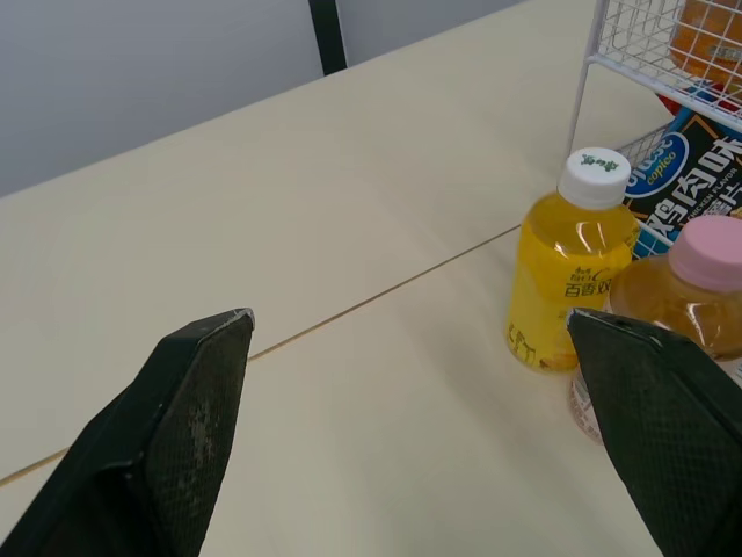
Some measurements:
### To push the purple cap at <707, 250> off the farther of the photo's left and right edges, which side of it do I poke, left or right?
right

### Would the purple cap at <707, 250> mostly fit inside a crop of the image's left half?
no

